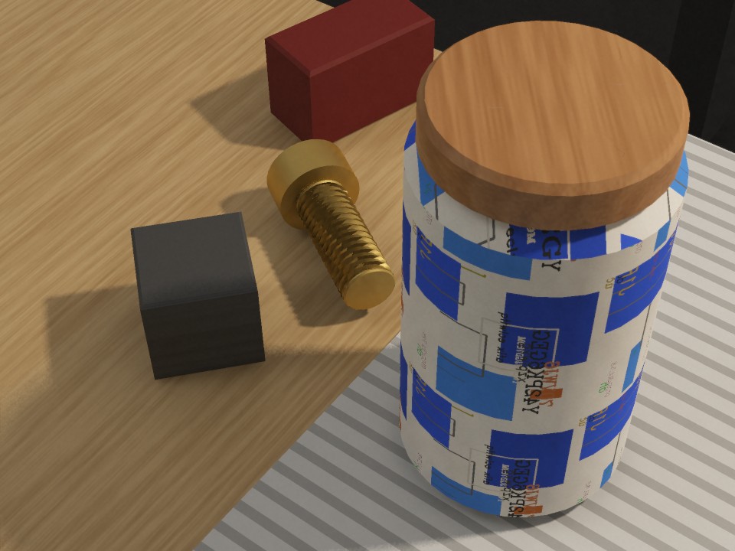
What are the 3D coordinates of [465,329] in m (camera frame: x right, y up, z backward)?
(0.025, -0.014, -0.324)

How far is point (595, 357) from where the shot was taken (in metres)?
0.33

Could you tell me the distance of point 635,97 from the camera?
1.004ft

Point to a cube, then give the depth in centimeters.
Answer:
[197,295], 40.0 centimeters

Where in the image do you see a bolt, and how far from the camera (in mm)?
[331, 219], 443 mm

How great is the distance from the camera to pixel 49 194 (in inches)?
19.21

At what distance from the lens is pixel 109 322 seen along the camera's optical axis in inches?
17.43

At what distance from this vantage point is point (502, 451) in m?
0.35

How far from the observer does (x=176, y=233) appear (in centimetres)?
42.0

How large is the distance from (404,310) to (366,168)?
0.15 metres

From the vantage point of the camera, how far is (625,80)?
31.0 cm

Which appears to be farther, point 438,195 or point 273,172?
point 273,172

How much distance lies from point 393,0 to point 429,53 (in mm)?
26

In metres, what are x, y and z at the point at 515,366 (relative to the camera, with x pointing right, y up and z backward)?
(0.038, -0.024, -0.327)

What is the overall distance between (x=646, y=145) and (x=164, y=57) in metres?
0.30

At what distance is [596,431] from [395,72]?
0.20m

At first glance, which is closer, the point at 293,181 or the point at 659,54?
the point at 293,181

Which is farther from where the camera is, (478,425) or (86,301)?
(86,301)

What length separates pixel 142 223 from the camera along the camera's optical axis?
47.7 cm
